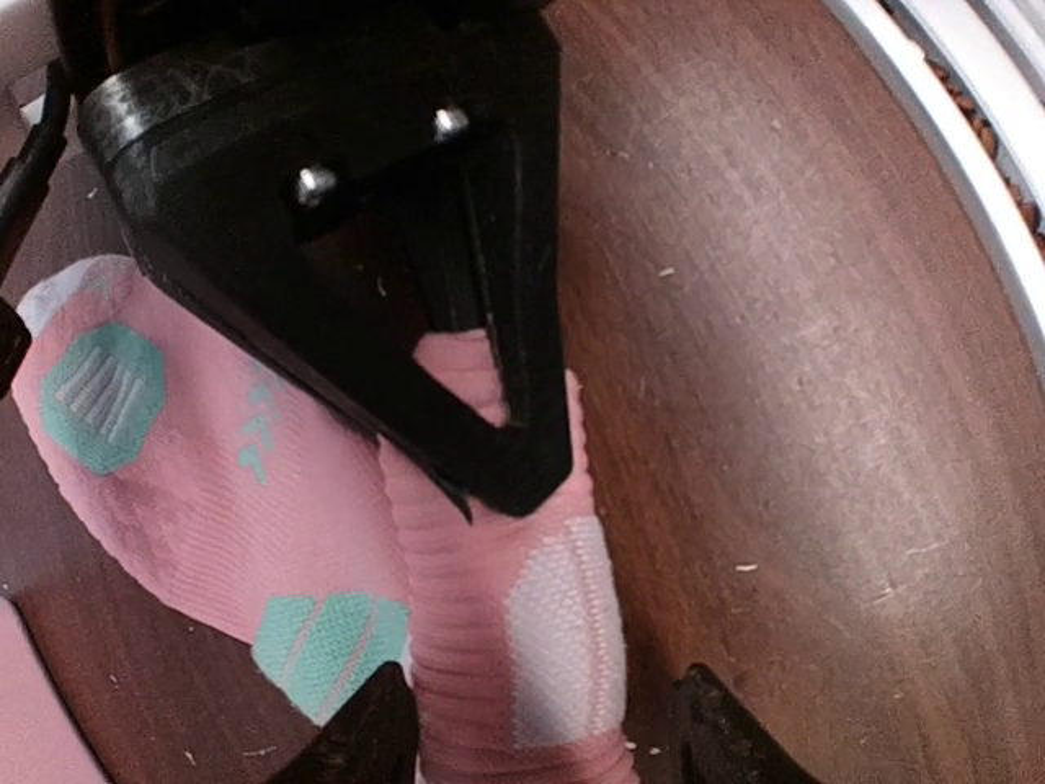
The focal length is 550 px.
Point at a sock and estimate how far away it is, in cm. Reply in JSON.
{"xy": [516, 641], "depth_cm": 8.5}
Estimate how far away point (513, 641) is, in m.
0.085
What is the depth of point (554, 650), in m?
0.086
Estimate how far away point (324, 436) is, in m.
0.124
